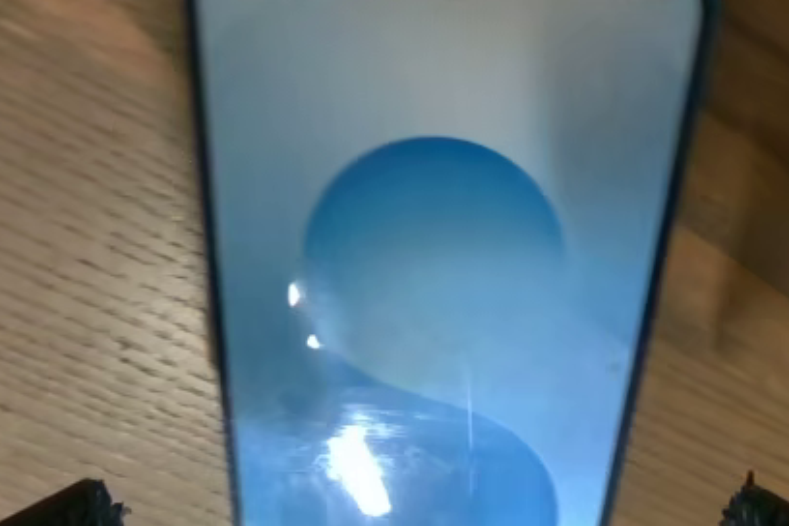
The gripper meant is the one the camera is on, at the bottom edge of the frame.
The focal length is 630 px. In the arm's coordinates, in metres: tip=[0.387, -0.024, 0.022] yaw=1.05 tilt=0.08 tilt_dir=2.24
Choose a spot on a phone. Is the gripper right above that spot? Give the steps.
Phone: at (447, 91)
Going straight down, the gripper lands at: (416, 434)
Gap right in the picture ≈ 0.005 m
Gap up in the picture ≈ 0.060 m
Picture right, in the arm's axes = (cos(yaw), sin(yaw)) = (cos(1.05), sin(1.05)) = (0.498, 0.867)
Picture up, in the arm's axes = (-sin(yaw), cos(yaw)) = (-0.867, 0.498)
Move = gap right * picture right + gap up * picture up = 0.005 * (0.498, 0.867) + 0.060 * (-0.867, 0.498) = (-0.050, 0.034) m
Goal = tip + move = (0.387, -0.024) + (-0.050, 0.034) = (0.337, 0.010) m
Length of the move = sqrt((-0.050)^2 + 0.034^2) = 0.060 m
Lined up (within 0.02 m)? 0.060 >= 0.02, so no
